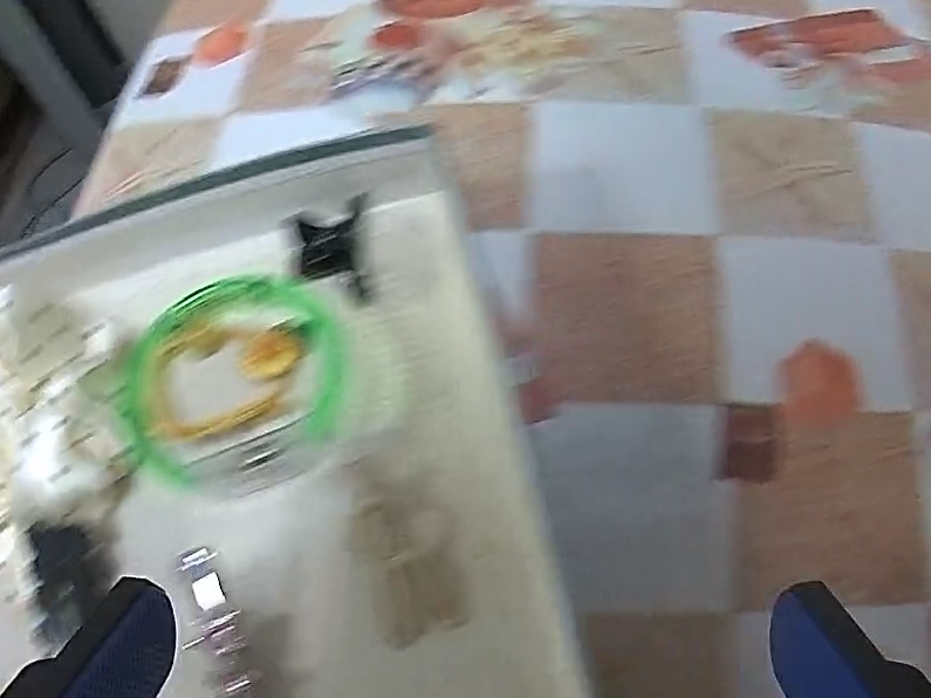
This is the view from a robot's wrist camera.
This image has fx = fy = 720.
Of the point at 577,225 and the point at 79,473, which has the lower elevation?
the point at 577,225
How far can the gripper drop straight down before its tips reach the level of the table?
0.077 m
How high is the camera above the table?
0.211 m
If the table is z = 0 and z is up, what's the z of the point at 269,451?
0.019 m
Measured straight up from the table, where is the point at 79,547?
0.027 m
